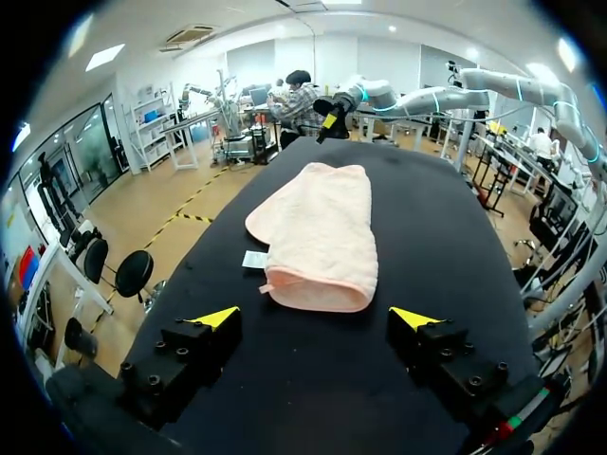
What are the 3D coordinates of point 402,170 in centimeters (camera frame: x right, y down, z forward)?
(29.0, -20.9, 57.6)

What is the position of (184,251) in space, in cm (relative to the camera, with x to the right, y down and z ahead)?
(-102.0, 13.1, 137.1)

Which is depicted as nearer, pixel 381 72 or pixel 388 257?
pixel 388 257

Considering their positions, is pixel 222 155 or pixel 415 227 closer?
pixel 415 227

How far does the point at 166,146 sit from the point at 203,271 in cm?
429.4

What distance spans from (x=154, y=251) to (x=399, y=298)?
1880mm

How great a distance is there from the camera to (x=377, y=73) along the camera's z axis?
2.822 m

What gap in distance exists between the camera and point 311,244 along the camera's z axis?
0.297 metres

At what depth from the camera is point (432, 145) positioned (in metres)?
3.107

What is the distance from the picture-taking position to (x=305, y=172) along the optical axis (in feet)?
1.609

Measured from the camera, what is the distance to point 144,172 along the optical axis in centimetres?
279.5

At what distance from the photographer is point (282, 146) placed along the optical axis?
220.0 centimetres

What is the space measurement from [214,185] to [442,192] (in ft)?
7.332

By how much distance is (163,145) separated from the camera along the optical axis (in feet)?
9.584

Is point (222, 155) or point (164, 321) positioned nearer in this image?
point (164, 321)

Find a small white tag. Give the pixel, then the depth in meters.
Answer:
(253, 259), 0.313 meters

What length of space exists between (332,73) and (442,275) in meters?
4.374

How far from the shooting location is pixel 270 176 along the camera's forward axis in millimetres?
542
